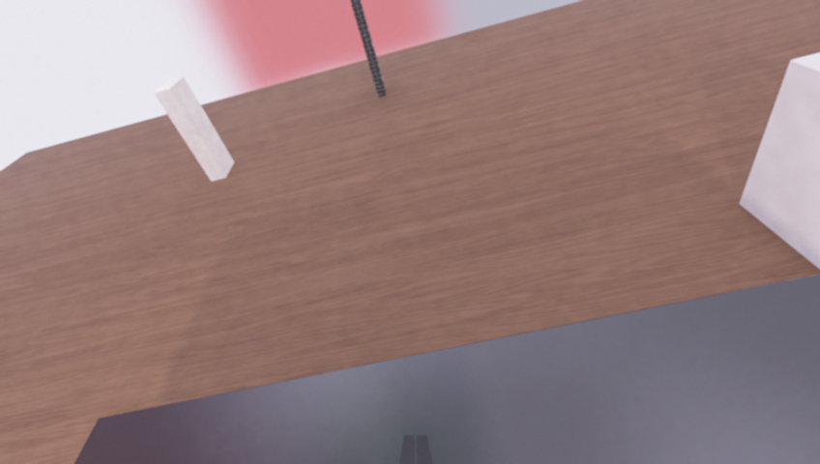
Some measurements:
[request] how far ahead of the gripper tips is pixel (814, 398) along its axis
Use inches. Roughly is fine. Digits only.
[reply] 8
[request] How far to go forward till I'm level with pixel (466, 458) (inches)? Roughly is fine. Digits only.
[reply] 9
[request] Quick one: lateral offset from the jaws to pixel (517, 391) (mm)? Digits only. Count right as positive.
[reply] 113
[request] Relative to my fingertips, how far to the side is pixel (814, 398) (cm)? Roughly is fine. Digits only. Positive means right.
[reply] 36
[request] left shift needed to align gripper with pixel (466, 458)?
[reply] no
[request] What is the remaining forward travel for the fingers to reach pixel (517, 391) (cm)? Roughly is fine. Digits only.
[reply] 27
